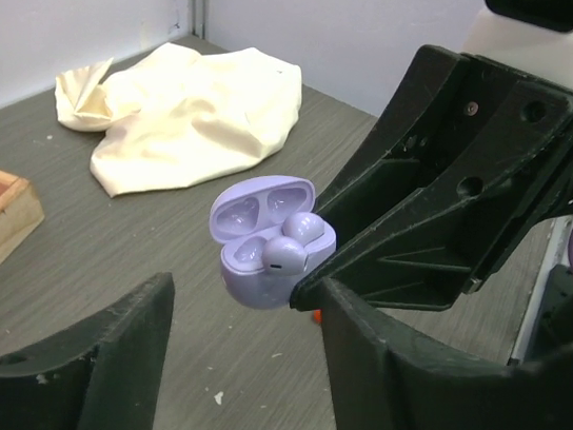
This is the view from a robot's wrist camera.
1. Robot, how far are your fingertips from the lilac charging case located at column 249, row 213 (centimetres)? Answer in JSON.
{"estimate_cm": 2.9}
